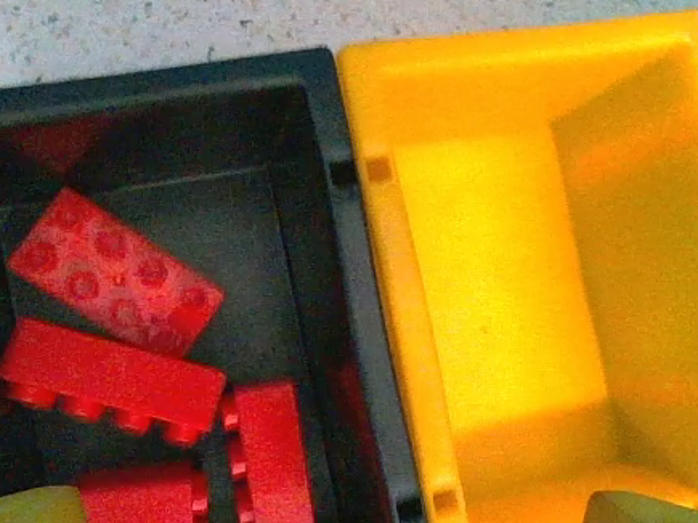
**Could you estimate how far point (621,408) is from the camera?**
25 cm

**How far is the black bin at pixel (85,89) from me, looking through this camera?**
15 cm

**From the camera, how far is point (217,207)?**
23 cm

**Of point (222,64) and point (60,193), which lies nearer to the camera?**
Point (222,64)

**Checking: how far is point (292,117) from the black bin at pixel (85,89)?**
6 cm

